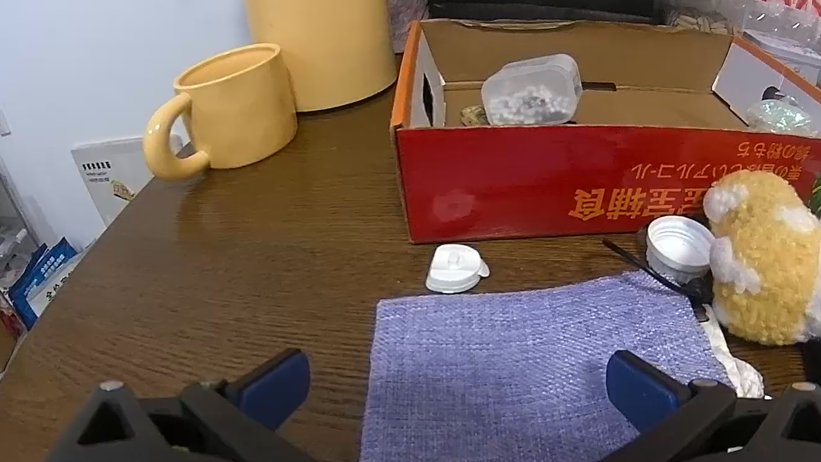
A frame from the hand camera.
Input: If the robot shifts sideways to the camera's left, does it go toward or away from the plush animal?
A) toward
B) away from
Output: B
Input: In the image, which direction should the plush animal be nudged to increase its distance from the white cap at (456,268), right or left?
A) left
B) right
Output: B
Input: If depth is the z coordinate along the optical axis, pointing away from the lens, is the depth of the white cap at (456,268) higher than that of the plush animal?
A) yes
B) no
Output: A
